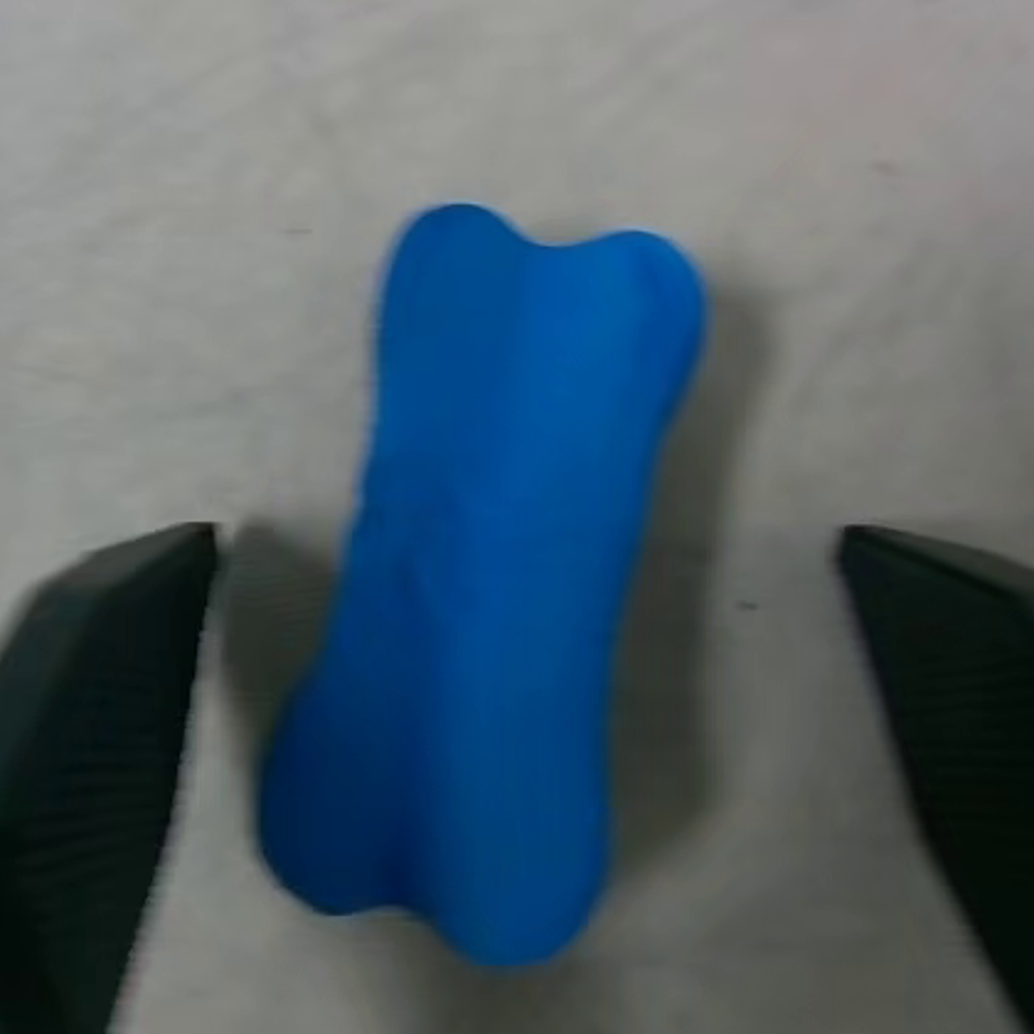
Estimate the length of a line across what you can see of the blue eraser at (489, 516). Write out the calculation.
Physical size ≈ 6.4 cm
Endpoints: (418, 913), (538, 244)
Apparent size = √((538 - 418)² + (913 - 244)²) = 680 px
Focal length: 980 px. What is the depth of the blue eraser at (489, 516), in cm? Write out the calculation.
Depth = focal length · physical size / apparent size = 980 · 6.4 / 680 = 9.2 cm
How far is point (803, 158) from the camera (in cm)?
11.4
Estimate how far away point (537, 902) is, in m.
0.081
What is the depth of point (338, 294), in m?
0.116
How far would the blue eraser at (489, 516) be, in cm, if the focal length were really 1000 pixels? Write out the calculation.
Depth = focal length · physical size / apparent size = 1000 · 6.4 / 680 = 9.4 cm
